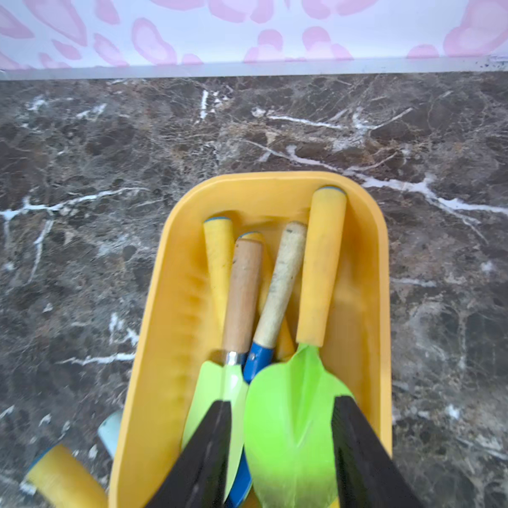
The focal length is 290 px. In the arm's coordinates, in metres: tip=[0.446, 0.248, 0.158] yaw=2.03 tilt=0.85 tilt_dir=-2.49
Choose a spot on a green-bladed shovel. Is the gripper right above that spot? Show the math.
Green-bladed shovel: pixel (291, 418)
Where the gripper would land: (306, 397)
Gap right in the picture ≈ -0.010 m
Gap up in the picture ≈ -0.011 m
Picture right, in the arm's axes = (cos(yaw), sin(yaw)) = (cos(2.03), sin(2.03)) = (-0.443, 0.896)
Picture up, in the arm's axes = (-sin(yaw), cos(yaw)) = (-0.896, -0.443)
Move = gap right * picture right + gap up * picture up = -0.010 * (-0.443, 0.896) + (-0.011) * (-0.896, -0.443) = (0.014, -0.004) m
Target = tip + move = (0.446, 0.248) + (0.014, -0.004) = (0.460, 0.244) m
Length of the move = sqrt(0.014^2 + (-0.004)^2) = 0.015 m
Lined up (within 0.02 m)? 0.015 < 0.02, so yes
